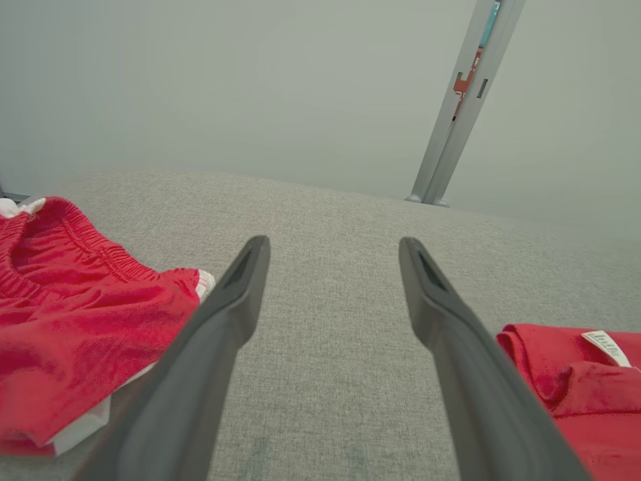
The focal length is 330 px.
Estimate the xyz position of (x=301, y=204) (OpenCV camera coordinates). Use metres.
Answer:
(-0.021, -0.041, 0.362)

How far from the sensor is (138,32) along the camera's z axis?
564 mm

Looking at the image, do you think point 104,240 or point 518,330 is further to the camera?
point 104,240

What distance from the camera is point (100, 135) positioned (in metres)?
0.68

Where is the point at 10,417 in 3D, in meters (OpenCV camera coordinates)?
(-0.116, 0.067, 0.118)

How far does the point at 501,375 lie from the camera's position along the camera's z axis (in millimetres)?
63

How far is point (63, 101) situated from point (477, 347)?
2.796ft

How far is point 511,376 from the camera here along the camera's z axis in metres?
0.06

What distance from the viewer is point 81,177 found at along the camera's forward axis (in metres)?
0.37

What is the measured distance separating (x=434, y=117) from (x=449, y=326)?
25.66 inches

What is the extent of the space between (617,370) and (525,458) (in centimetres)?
23.9

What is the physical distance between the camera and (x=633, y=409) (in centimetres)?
20.6

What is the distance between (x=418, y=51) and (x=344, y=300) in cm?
52.7

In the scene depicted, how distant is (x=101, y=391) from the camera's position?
132 millimetres

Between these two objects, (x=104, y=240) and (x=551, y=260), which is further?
(x=551, y=260)

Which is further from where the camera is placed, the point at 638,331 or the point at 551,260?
the point at 551,260

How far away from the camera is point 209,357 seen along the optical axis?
69mm
